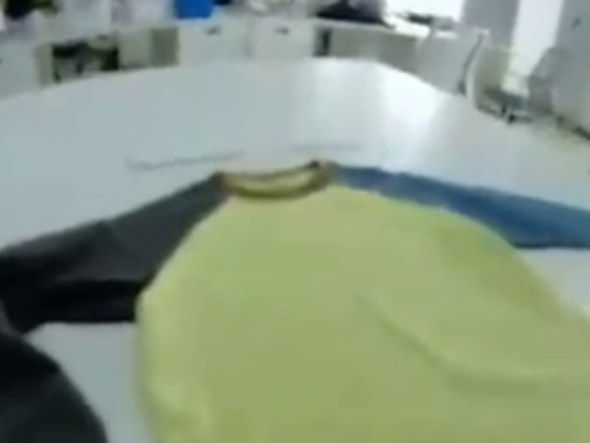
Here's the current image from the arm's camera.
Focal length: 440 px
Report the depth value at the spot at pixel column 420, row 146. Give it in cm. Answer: Around 63.5 centimetres.
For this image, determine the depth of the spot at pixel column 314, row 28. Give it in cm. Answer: Around 244.2 centimetres.
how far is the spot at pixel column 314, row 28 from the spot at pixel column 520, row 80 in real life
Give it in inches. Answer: Around 82.1 inches.
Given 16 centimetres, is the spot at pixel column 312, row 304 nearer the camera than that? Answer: No.
